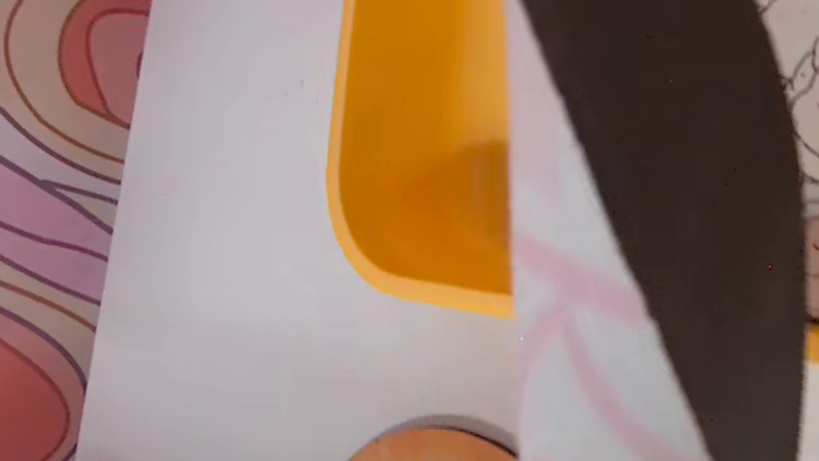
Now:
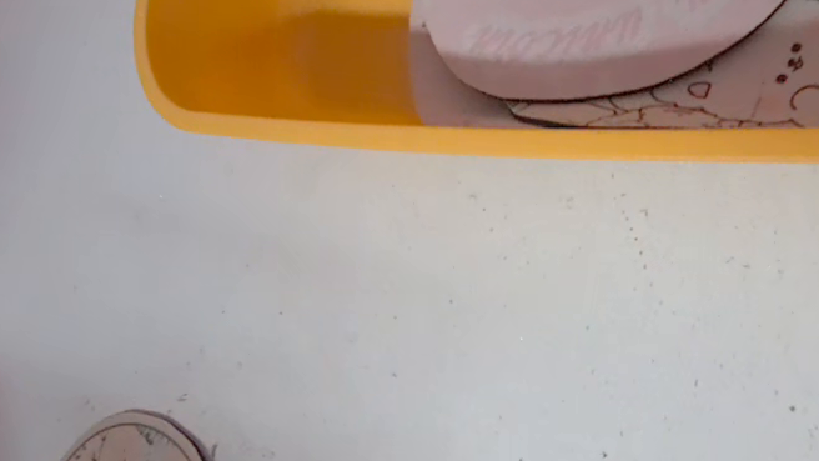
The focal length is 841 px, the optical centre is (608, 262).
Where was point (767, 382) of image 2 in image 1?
out of view
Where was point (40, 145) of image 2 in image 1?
[195, 260]
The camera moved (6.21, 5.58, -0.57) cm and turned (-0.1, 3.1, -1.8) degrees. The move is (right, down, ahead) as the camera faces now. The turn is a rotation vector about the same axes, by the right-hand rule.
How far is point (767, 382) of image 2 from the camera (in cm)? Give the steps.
Same point in image 1: out of view, so can't triangulate
Depth: about 27.8 cm
